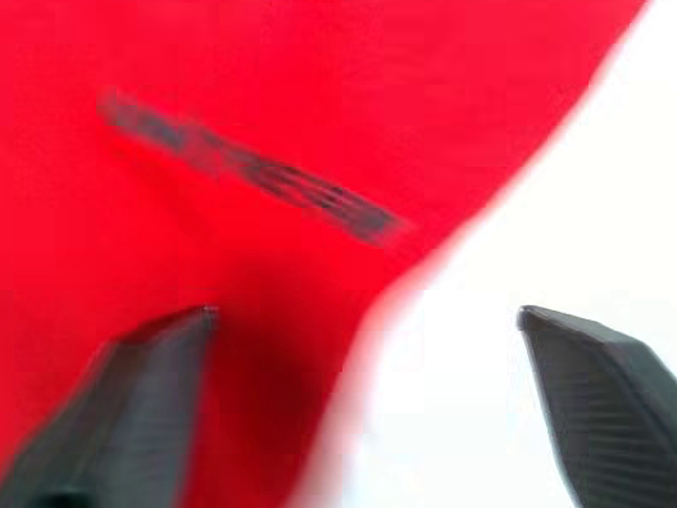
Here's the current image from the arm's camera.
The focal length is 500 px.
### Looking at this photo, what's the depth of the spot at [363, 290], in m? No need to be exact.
roughly 0.10 meters

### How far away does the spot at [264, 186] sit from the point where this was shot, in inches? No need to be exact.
roughly 4 inches

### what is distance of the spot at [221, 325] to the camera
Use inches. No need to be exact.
roughly 4 inches

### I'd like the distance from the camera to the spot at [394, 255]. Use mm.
roughly 103 millimeters

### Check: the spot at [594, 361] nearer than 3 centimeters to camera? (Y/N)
N

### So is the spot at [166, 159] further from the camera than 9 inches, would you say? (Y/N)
N

